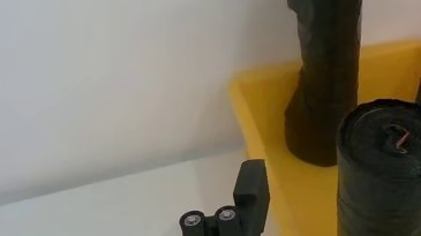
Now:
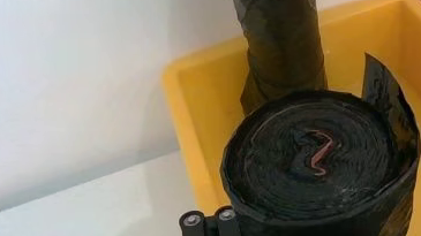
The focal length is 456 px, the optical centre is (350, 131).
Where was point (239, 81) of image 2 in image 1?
[285, 97]
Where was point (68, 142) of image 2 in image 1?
[135, 135]
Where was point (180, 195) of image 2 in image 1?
[225, 187]
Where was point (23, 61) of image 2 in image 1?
[122, 62]
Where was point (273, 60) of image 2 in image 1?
[323, 80]
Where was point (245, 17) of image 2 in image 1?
[309, 43]
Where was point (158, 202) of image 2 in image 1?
[207, 191]
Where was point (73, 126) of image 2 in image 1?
[143, 121]
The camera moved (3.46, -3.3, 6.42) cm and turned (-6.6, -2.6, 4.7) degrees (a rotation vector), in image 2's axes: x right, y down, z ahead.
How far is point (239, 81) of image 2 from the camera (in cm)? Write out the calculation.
In image 1: (285, 97)
Lens distortion: small
With the camera's turn undone = (285, 97) rotated by (6.6, 2.6, -4.7) degrees = (300, 49)
Disparity in x = 300 - 239 = 61 px
Pixels from centre = 300 - 350 = -50 px
Depth = (focal length · move right - pixels from centre · move ahead) / disparity = (456 · 3.46 - (-50) · 6.42) / 61 = (1577.76 - (-321)) / 61 = 1898.76 / 61 = 31.1 cm
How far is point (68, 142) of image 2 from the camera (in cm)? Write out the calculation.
In image 1: (135, 135)
Lens distortion: small
With the camera's turn undone = (135, 135) rotated by (6.6, 2.6, -4.7) degrees = (158, 99)
Disparity in x = 158 - 68 = 90 px
Pixels from centre = 158 - 350 = -192 px
Depth = (focal length · move right - pixels from centre · move ahead) / disparity = (456 · 3.46 - (-192) · 6.42) / 90 = (1577.76 - (-1232.64)) / 90 = 2810.4 / 90 = 31.2 cm
